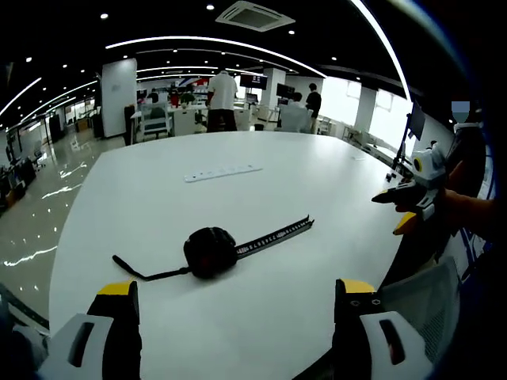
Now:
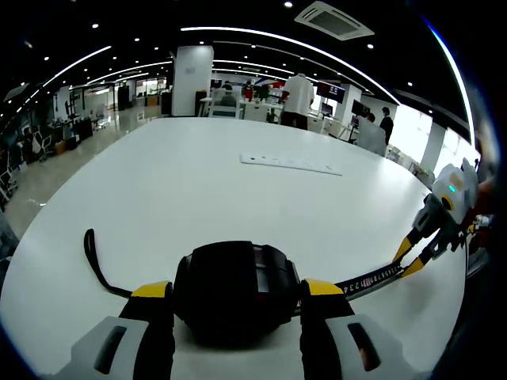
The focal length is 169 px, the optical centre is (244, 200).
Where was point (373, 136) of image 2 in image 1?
[297, 119]
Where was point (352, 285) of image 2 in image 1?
[270, 237]
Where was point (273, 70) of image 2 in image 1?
[196, 69]
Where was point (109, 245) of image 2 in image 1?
[133, 259]
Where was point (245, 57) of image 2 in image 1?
[168, 62]
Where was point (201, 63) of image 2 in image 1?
[126, 77]
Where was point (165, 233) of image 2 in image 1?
[163, 240]
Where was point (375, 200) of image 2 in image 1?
[290, 181]
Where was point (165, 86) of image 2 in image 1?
[93, 107]
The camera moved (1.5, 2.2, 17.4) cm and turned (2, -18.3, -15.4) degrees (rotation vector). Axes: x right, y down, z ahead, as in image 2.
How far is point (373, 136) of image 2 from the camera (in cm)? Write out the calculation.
Same point in image 1: (297, 119)
Lens distortion: too large to triangulate
Depth by eye ≈ 114.6 cm
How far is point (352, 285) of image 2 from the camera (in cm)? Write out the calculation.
Same point in image 1: (270, 237)
Lens distortion: too large to triangulate
Depth by eye ≈ 14.7 cm
